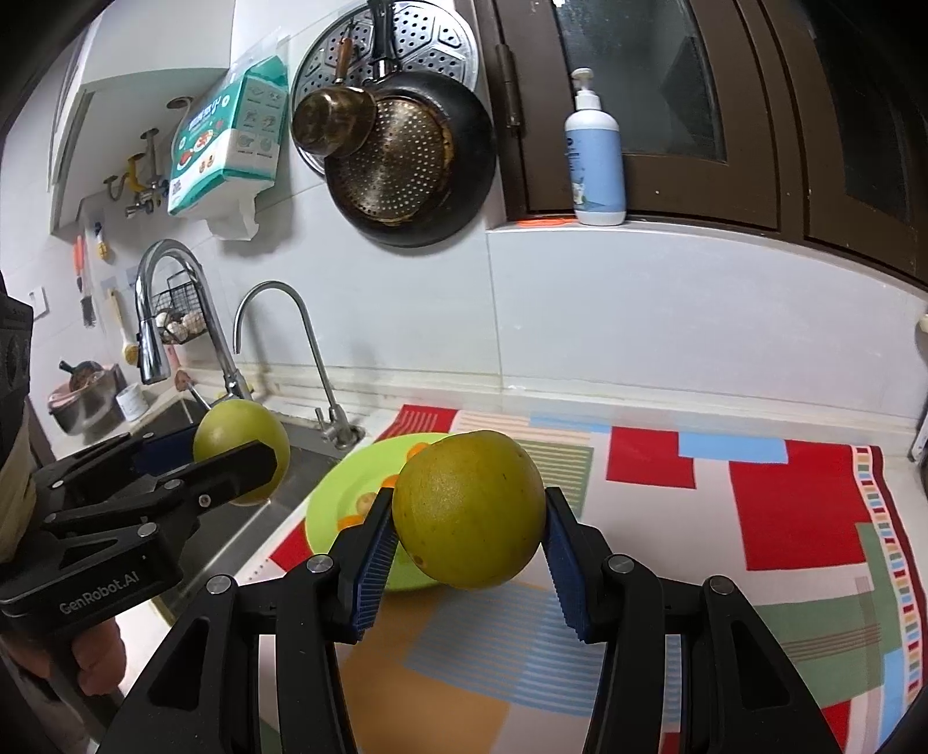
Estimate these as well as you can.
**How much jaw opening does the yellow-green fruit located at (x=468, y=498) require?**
4.4 centimetres.

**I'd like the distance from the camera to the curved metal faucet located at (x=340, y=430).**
49.2 centimetres.

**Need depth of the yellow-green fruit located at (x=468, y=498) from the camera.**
9.0 centimetres.

